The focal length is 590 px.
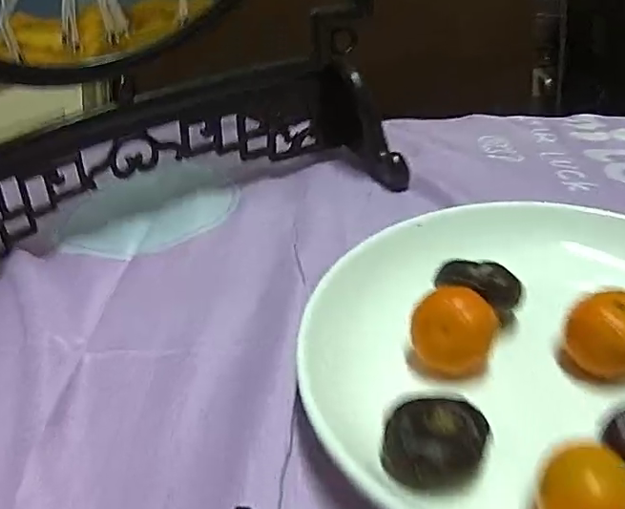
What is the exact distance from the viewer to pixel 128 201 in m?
0.488

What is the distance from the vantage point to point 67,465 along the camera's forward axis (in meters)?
0.236

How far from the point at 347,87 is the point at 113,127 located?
0.602 feet

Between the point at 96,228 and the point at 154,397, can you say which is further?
the point at 96,228

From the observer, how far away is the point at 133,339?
317 millimetres

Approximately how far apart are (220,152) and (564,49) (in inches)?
31.66

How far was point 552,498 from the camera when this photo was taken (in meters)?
0.161

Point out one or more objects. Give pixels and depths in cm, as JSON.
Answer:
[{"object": "purple tablecloth", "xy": [59, 442], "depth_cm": 24.9}]

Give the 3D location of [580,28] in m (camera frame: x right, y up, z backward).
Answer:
(0.469, 0.444, -0.961)

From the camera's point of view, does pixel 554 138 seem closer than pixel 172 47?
No

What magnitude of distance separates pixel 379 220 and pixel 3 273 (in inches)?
11.21

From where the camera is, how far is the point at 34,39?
0.346m

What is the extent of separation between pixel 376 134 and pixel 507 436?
0.975 feet

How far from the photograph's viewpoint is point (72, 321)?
33.8 cm

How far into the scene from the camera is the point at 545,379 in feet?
0.812

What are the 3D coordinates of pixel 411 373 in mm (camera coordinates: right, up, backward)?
(44, -53, -257)

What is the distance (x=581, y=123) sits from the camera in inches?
22.48

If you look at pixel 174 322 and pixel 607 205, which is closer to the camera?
pixel 174 322
